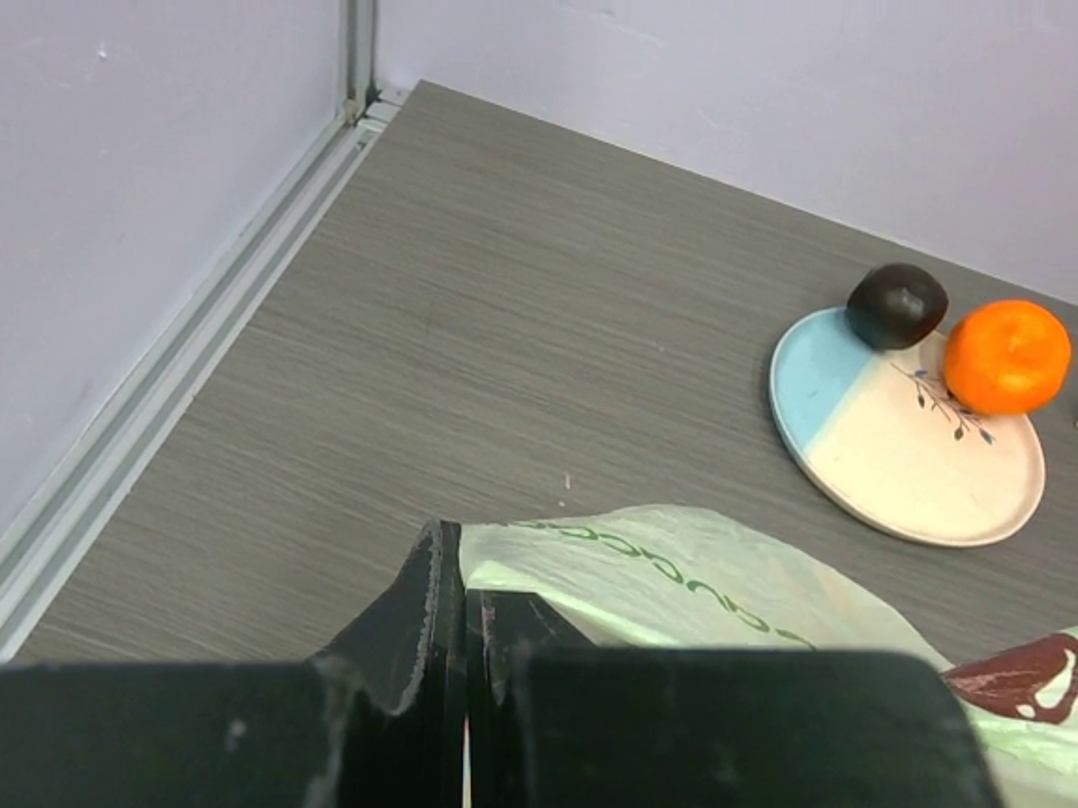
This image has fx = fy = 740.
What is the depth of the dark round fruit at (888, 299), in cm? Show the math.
Physical span ≈ 6.3 cm
Edges: (865, 276), (926, 337)
Span in pixels = √((926 - 865)² + (337 - 276)²) = 86 px
Depth = focal length · physical span / span in pixels = 740 · 6.3 / 86 = 54.2 cm
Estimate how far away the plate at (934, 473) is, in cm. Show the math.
Physical span ≈ 20.5 cm
Edges: (794, 327), (1007, 535)
Span in pixels = √((1007 - 794)² + (535 - 327)²) = 298 px
Depth = focal length · physical span / span in pixels = 740 · 20.5 / 298 = 50.9 cm
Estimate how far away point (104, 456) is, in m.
0.475
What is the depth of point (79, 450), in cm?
48.0
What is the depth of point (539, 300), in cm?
55.5
